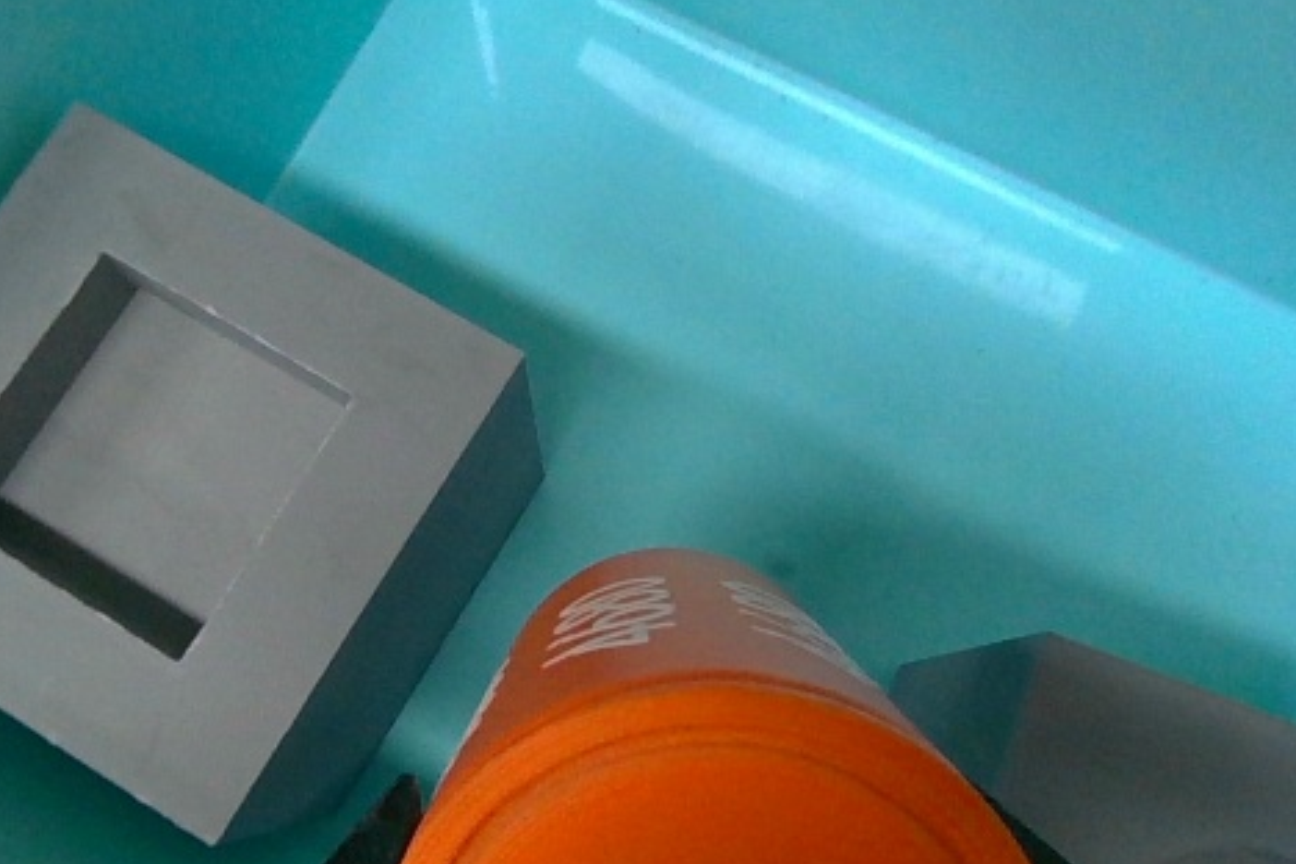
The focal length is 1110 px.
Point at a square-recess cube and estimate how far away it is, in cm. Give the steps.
Pixel: (181, 480)
Endpoints: (19, 716), (326, 245)
Size in the image = sqrt((326 - 19)^2 + (716 - 245)^2) = 562 px
True size: about 8.8 cm
Distance = focal length * true size / size in the image = 1110 * 8.8 / 562 = 17.4 cm
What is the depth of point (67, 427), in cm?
18.9
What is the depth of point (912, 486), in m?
0.250
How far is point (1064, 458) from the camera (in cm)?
25.0
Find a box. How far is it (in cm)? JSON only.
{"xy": [956, 258], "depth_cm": 25.8}
